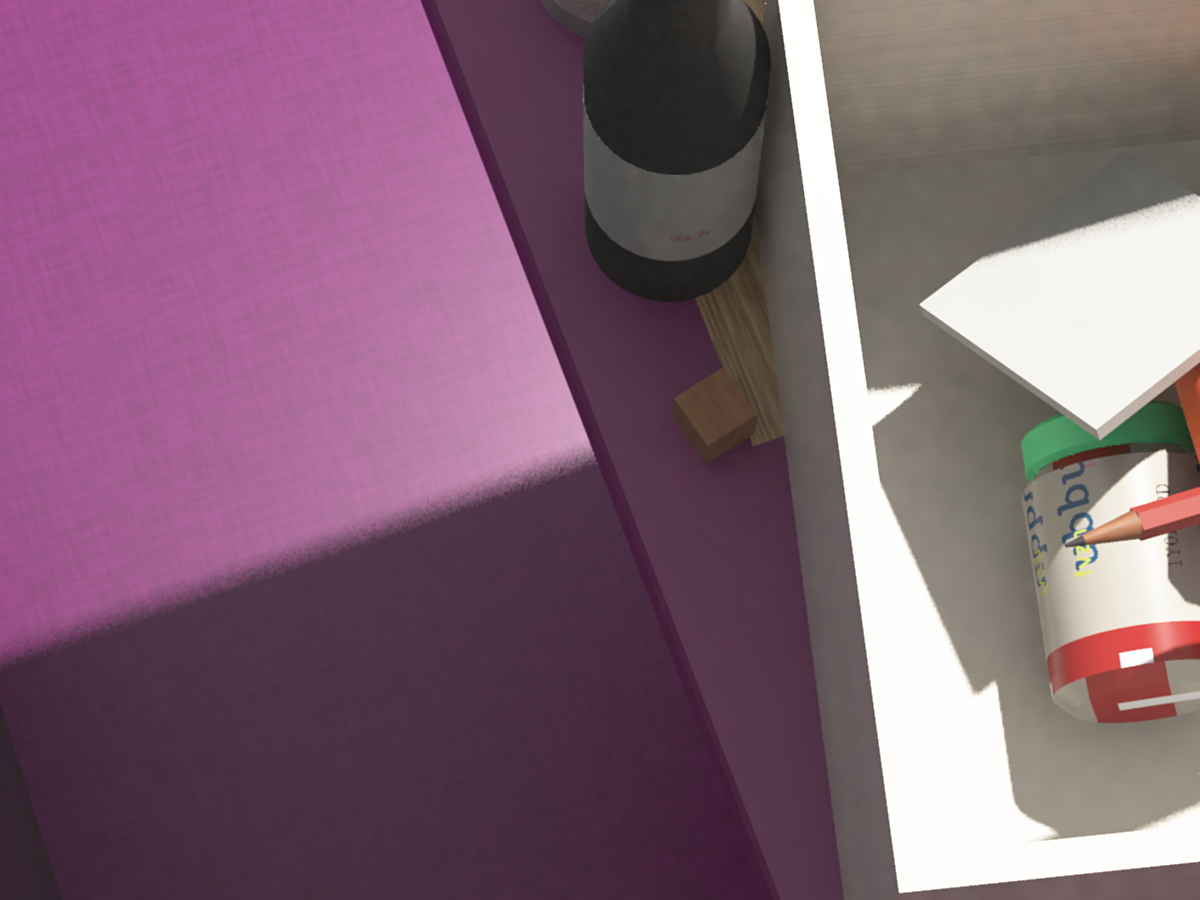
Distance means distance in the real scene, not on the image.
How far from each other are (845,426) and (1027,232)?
0.17m

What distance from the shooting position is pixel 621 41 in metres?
1.03

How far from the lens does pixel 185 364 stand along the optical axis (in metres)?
1.97

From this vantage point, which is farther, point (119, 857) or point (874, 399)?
point (119, 857)

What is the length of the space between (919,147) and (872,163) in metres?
0.02

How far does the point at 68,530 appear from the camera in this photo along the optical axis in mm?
1941

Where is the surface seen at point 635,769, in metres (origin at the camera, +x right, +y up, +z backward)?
(0.020, -0.181, -1.897)

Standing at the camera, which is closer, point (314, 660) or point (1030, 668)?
point (1030, 668)

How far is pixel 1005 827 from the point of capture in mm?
1124

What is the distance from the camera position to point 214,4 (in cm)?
204.7

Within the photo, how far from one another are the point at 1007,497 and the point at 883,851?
21.5 centimetres

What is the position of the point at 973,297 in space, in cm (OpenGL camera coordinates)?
(12.5, 5.1, -112.0)

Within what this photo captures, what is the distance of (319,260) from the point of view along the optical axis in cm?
199.4

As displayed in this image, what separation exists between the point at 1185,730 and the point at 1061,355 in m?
0.14

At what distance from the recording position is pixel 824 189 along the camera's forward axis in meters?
1.02

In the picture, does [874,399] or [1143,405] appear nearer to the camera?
[1143,405]

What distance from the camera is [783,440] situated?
3.839 ft
